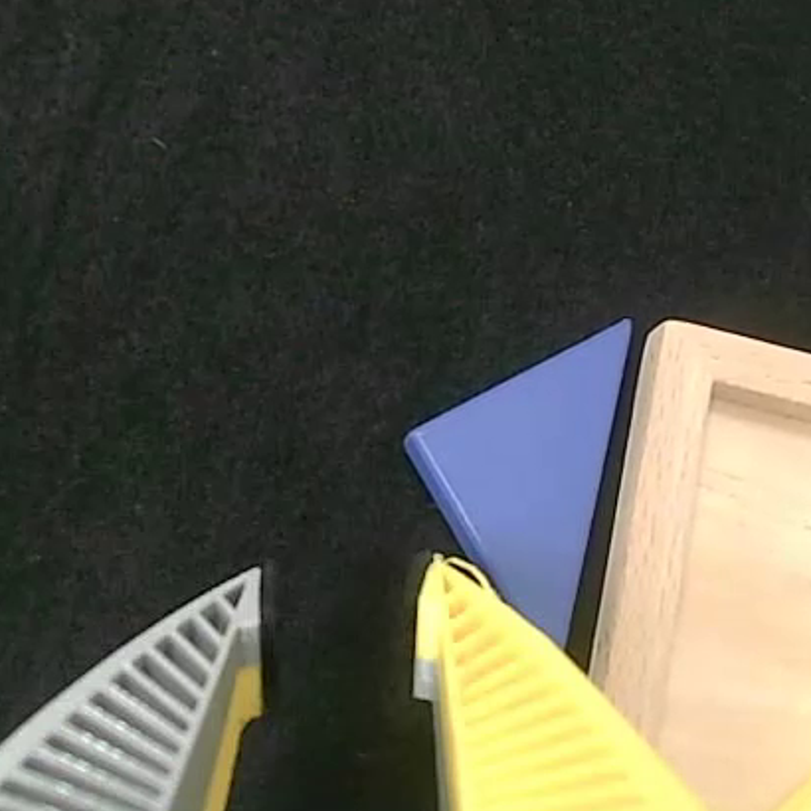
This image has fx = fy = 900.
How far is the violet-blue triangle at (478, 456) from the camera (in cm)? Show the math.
Real span ≈ 3.4 cm
Endpoints: (404, 441), (599, 482)
Apparent span = √((599 - 404)² + (482 - 441)²) = 199 px
Depth = focal length × real span / apparent span = 900 × 3.4 / 199 = 15.4 cm
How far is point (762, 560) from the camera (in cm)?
16.2
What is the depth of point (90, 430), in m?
0.16
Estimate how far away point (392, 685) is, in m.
0.15
